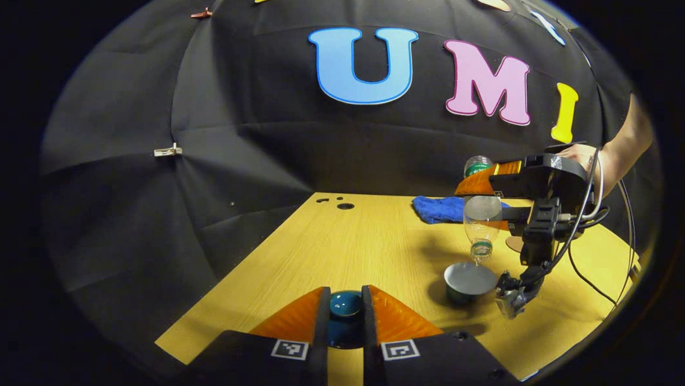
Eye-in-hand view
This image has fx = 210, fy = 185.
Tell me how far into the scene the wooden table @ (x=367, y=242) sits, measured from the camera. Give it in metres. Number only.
0.434
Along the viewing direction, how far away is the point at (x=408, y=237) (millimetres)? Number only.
448
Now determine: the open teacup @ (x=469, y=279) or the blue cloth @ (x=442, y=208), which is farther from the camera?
blue cloth
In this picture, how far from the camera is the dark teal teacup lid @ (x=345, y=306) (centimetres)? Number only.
11.4
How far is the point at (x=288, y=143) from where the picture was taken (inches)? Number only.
25.9
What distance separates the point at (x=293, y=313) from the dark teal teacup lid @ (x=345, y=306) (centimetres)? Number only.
3.5
